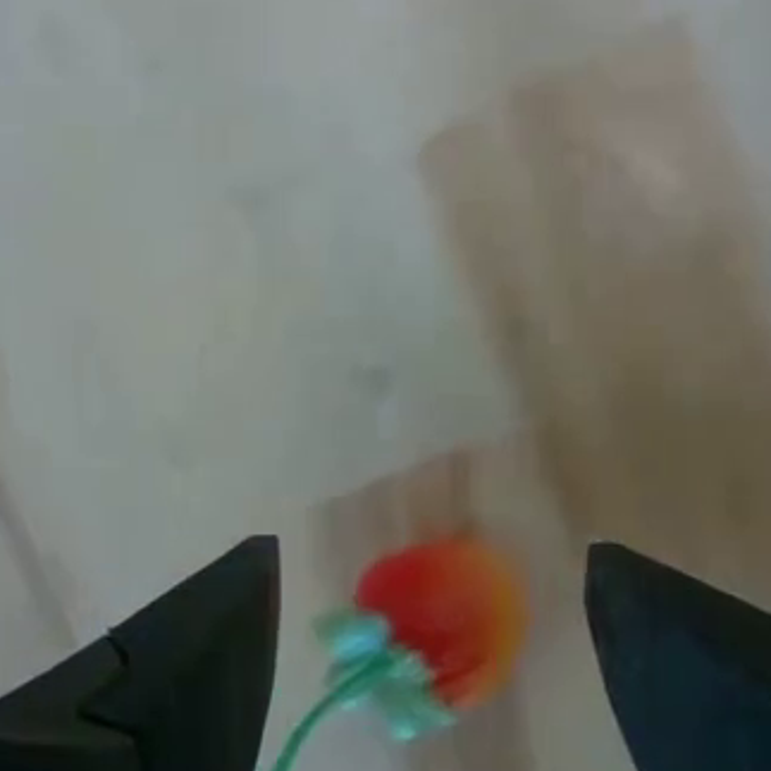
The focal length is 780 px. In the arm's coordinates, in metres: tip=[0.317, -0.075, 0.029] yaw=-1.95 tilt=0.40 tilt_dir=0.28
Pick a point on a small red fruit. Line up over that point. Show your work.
Small red fruit: pixel (445, 614)
Going straight down, the gripper lands at: (451, 553)
Offset right in the image ≈ -0.001 m
Offset up in the image ≈ -0.009 m
Image right, in the arm's axes = (cos(yaw), sin(yaw)) = (cos(-1.95), sin(-1.95)) = (-0.370, -0.929)
Image up, in the arm's axes = (-sin(yaw), cos(yaw)) = (0.929, -0.370)
Move = offset right * image right + offset up * image up = -0.001 * (-0.370, -0.929) + (-0.009) * (0.929, -0.370) = (-0.008, 0.004) m
Target = tip + move = (0.317, -0.075) + (-0.008, 0.004) = (0.309, -0.071) m
Distance to move = sqrt((-0.008)^2 + 0.004^2) = 0.009 m
Lined up to begin with (within 0.02 m)? 0.009 < 0.02, so yes
